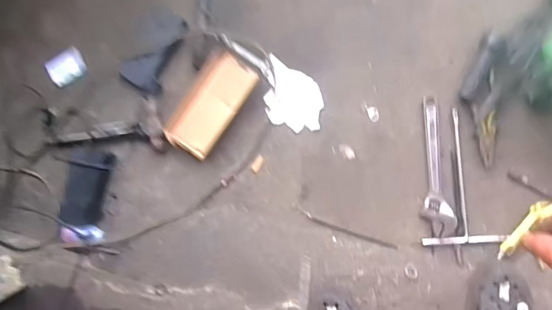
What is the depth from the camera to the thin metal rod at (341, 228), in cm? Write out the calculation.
Opposite edges: (296, 208), (398, 248)
Real size across the view ~ 22.9 cm
Size in the image = sqrt((398 - 296)**2 + (248 - 208)**2) = 110 px
Focal length ~ 420 px
Depth = focal length * real size / size in the image = 420 * 22.9 / 110 = 87.4 cm
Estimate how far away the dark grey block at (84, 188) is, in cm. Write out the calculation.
Opposite edges: (94, 150), (81, 225)
Real size across the view ~ 17.4 cm
Size in the image = sqrt((94 - 81)**2 + (225 - 150)**2) = 76 px
Depth = focal length * real size / size in the image = 420 * 17.4 / 76 = 96.2 cm
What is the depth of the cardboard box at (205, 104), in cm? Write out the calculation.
Opposite edges: (239, 60), (181, 148)
Real size across the view ~ 22.6 cm
Size in the image = sqrt((239 - 181)**2 + (148 - 60)**2) = 105 px
Depth = focal length * real size / size in the image = 420 * 22.6 / 105 = 90.4 cm
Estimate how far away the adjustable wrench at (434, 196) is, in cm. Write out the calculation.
Opposite edges: (425, 96), (447, 233)
Real size across the view ~ 28.0 cm
Size in the image = sqrt((447 - 425)**2 + (233 - 96)**2) = 139 px
Depth = focal length * real size / size in the image = 420 * 28.0 / 139 = 84.6 cm
